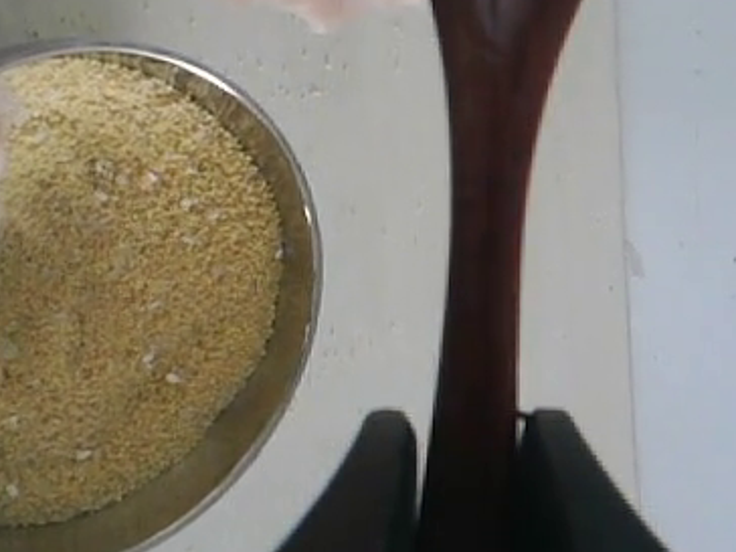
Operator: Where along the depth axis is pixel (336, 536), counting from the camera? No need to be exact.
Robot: around 0.09 meters
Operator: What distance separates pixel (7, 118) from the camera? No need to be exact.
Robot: around 0.15 meters
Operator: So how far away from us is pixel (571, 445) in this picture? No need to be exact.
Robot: around 0.11 meters
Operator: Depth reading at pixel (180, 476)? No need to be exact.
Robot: around 0.30 meters
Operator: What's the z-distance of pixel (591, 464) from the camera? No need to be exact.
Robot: around 0.10 meters
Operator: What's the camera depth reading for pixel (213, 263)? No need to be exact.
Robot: around 0.30 meters
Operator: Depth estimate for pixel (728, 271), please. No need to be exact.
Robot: around 0.51 meters
